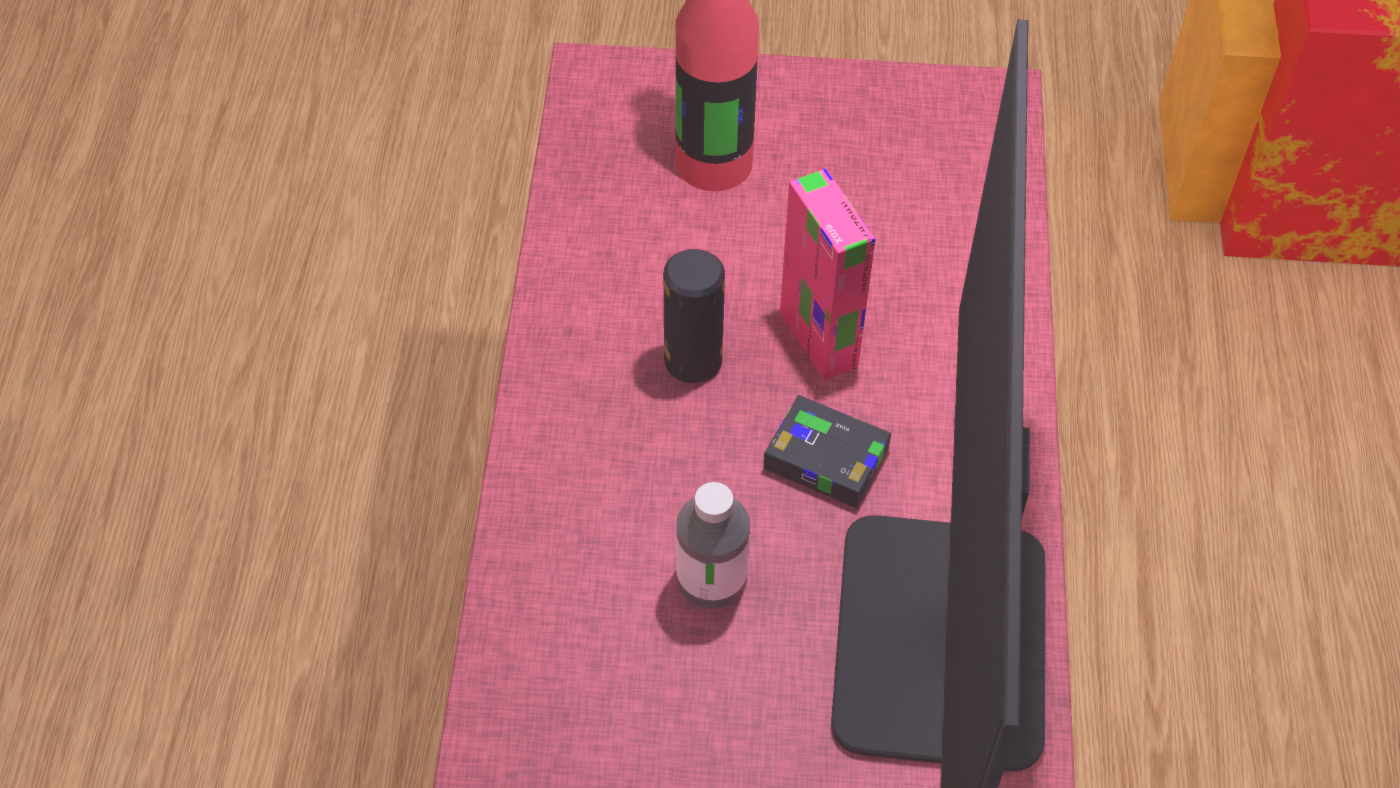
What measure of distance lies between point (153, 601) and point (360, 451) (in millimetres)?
365

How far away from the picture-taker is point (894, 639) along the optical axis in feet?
5.031

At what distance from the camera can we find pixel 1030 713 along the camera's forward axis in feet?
4.910

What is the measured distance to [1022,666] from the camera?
4.988 ft

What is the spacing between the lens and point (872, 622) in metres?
1.542

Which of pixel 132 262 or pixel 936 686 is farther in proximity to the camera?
pixel 132 262

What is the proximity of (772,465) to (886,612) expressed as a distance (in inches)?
6.68

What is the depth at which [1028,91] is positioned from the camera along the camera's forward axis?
1904 mm

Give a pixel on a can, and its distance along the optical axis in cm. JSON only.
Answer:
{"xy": [693, 315], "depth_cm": 160.4}

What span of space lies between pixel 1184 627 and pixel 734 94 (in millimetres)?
1253

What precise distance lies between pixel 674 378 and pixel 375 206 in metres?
1.463

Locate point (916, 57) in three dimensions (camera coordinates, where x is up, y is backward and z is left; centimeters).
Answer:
(58.4, -324.1, -37.6)

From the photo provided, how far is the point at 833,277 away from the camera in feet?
5.166

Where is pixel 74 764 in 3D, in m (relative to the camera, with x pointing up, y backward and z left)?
(-0.491, -2.477, 0.829)

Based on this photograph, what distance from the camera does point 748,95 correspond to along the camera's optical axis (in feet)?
5.690

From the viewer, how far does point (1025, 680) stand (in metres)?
1.513

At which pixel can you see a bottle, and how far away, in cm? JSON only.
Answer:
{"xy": [712, 547], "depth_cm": 148.4}

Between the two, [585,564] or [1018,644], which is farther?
[585,564]

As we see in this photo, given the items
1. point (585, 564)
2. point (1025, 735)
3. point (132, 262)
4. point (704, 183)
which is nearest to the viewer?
point (1025, 735)
